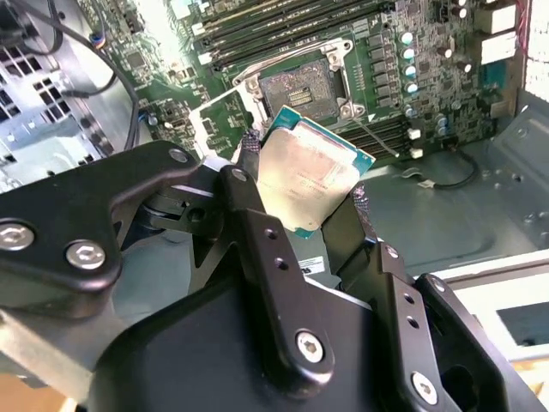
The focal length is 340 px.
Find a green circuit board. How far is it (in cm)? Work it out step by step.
Location: (184, 51)
Endpoints: (130, 78), (485, 78)
Span in pixels = 485 - 130 = 355 px
Physical span ≈ 29.9 cm
Distance = focal length × physical span / span in pixels = 340 × 29.9 / 355 = 28.6 cm
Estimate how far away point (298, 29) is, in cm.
26.4
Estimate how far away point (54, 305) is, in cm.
5.8
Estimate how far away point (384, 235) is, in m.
0.264
